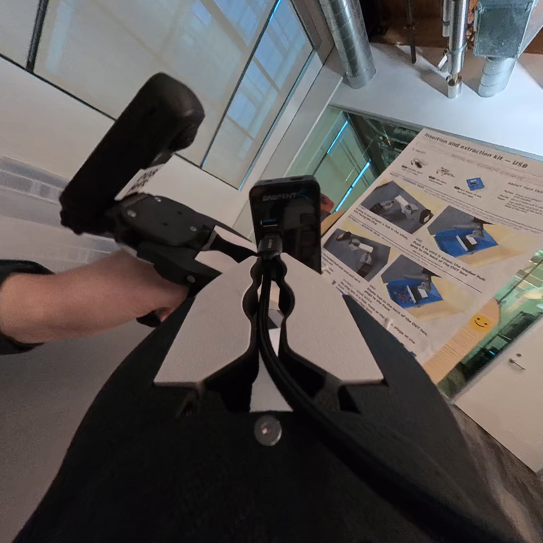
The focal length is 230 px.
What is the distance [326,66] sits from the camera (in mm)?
3069

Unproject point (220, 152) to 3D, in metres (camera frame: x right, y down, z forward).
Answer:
(-0.681, -1.574, 3.023)

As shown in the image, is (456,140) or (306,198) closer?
(306,198)

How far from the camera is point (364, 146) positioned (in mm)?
4731

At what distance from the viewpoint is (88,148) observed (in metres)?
2.150

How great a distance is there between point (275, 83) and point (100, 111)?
2074 millimetres

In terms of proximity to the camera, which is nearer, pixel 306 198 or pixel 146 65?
pixel 306 198

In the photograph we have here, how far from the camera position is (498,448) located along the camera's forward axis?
2.639 meters

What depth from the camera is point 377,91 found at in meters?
2.756

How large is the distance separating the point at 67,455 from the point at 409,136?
4.278 meters

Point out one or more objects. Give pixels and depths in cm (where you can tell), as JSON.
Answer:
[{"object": "plug", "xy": [269, 243], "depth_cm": 14.7}, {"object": "black cable", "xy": [263, 317]}]

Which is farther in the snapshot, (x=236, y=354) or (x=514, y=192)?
(x=514, y=192)

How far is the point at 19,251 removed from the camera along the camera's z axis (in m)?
0.301

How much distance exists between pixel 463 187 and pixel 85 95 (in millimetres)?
2876

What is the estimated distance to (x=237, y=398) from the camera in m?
0.298

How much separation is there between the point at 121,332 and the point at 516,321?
4.906 m

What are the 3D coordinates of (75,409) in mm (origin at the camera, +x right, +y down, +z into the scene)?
(-201, 142, 234)

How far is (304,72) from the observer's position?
9.844 feet
